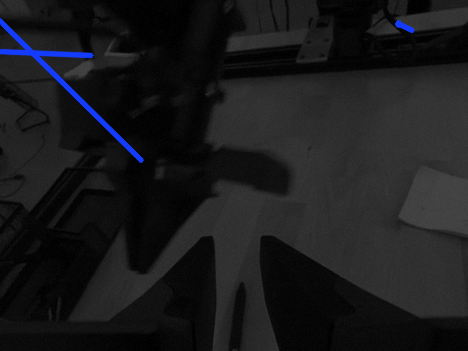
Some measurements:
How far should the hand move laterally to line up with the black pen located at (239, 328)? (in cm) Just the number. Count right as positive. +2.0
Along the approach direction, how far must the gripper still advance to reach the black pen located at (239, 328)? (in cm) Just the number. 13.7
